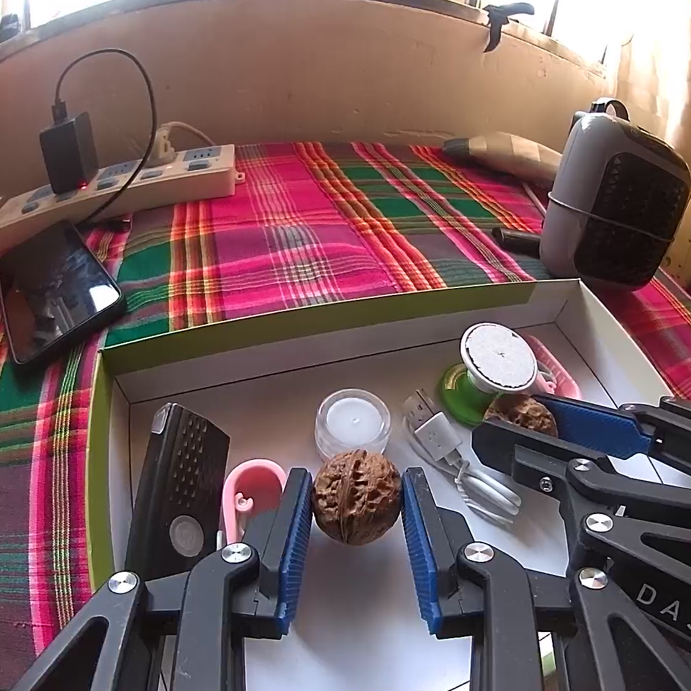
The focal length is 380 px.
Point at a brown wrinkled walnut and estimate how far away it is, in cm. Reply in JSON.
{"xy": [357, 488], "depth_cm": 11.0}
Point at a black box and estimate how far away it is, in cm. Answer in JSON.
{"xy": [67, 144], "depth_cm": 19.8}
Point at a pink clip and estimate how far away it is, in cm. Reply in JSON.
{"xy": [254, 486], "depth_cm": 11.7}
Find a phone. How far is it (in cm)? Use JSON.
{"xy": [57, 292], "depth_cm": 17.4}
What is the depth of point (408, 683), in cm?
9.5
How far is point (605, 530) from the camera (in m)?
0.07
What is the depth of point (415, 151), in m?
0.40
